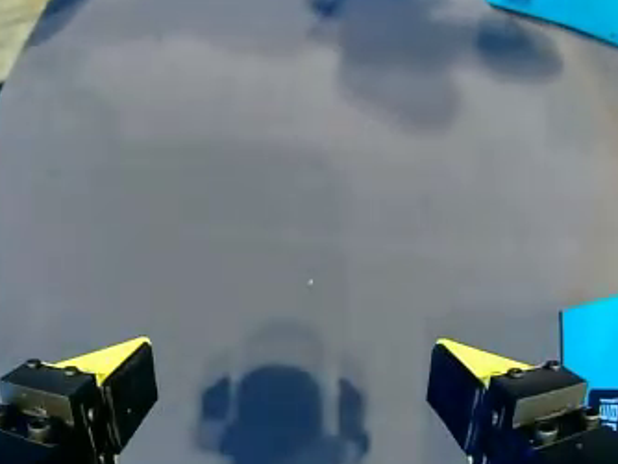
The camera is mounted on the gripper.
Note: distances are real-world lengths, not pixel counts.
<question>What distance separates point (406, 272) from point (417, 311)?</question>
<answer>approx. 0.035 m</answer>
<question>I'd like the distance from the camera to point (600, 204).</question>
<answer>approx. 0.354 m</answer>
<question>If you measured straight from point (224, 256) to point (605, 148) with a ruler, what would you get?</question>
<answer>approx. 0.464 m</answer>
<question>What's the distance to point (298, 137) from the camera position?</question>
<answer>approx. 0.354 m</answer>
